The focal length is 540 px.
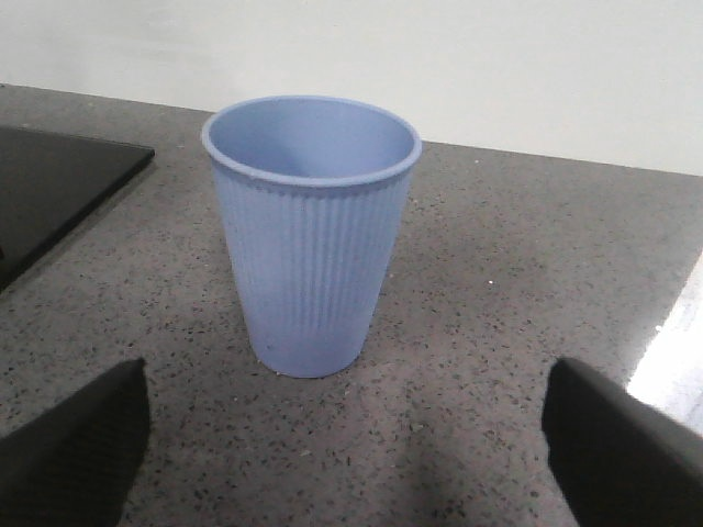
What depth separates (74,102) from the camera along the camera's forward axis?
492 mm

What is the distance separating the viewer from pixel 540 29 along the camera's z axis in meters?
0.43

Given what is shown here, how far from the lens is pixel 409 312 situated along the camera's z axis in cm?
28.7

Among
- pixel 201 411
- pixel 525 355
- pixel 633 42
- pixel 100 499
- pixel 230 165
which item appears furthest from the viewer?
pixel 633 42

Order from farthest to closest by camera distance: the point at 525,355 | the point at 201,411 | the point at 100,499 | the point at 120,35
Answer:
1. the point at 120,35
2. the point at 525,355
3. the point at 201,411
4. the point at 100,499

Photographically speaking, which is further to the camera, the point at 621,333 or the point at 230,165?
the point at 621,333

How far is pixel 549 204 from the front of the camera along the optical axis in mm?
399

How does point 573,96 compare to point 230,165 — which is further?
point 573,96

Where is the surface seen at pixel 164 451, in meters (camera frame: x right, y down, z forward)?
(-0.074, 0.077, 0.209)

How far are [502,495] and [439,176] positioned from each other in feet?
0.87

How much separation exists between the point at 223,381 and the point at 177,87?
34.6 centimetres

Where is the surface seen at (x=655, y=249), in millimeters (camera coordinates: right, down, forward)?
(199, -2, 360)

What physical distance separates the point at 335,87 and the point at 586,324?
0.29 metres

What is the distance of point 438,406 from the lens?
23.7 centimetres

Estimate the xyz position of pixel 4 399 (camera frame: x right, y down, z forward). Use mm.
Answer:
(-145, 61, 224)

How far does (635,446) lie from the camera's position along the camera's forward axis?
7.9cm

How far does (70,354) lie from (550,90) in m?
0.40

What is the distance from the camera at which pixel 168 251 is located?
0.32m

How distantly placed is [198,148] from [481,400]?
303mm

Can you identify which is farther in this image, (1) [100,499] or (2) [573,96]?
(2) [573,96]

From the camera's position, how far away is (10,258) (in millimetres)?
289

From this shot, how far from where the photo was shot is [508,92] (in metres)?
0.46

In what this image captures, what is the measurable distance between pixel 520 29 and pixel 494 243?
19.1 cm
